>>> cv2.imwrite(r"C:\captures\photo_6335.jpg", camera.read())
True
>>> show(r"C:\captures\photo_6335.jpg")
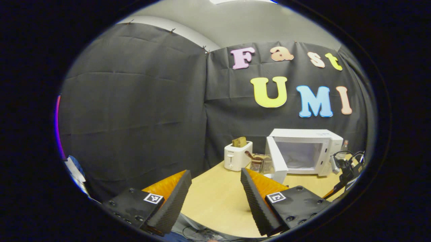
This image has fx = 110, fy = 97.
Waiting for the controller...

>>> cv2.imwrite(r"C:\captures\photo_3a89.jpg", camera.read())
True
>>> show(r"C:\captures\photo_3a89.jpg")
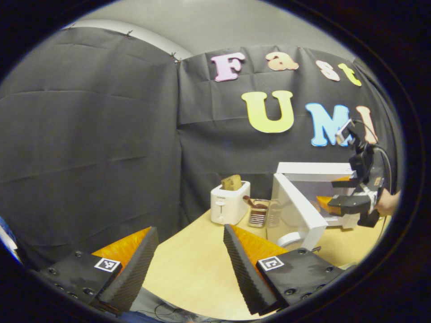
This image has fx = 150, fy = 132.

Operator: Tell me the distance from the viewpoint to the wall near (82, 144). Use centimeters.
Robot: 41.1
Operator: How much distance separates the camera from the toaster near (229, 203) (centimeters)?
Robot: 55.3
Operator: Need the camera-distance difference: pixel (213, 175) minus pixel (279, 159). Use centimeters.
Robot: 14.7
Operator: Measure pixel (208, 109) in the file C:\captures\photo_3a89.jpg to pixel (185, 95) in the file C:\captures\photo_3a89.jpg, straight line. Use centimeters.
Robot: 25.5
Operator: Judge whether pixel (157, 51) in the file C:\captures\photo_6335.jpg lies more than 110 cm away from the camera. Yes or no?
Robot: no
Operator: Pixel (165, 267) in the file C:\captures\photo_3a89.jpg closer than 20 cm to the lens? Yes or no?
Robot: no
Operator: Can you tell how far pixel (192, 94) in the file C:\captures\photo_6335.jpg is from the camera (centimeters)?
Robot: 97.6
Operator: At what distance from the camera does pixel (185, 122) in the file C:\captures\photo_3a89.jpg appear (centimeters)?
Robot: 103.3
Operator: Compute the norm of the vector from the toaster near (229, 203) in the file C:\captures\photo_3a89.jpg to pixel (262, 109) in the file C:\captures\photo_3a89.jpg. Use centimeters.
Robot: 72.6
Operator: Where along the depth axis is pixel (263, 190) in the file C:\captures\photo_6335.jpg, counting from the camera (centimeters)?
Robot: 7.7
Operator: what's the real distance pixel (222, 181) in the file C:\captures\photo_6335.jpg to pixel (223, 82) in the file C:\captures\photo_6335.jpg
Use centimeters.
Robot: 103.5
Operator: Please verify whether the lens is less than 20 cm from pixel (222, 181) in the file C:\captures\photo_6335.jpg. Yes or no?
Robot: no
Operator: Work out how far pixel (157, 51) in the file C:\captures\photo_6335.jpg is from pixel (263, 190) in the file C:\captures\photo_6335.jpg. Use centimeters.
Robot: 108.3
